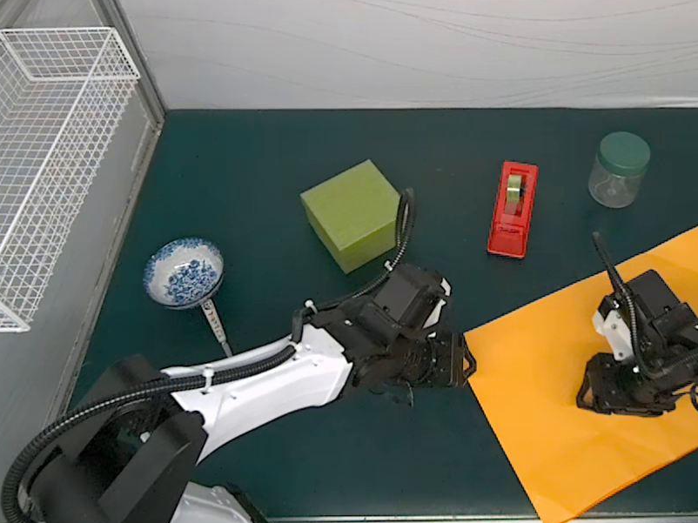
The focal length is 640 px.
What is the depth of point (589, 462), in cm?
82.9
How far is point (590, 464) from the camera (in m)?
0.833
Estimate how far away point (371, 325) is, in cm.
67.6
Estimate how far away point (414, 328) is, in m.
0.711
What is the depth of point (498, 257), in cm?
103.3
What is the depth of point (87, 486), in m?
0.437
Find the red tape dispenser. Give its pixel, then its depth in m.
(511, 233), 0.988 m
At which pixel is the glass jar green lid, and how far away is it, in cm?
(619, 163), 103.5 cm
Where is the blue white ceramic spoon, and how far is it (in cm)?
(181, 273), 99.8 cm
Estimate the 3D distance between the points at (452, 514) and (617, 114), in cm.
78.8
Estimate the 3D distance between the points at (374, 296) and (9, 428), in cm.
54.4
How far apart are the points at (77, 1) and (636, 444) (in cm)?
106.4
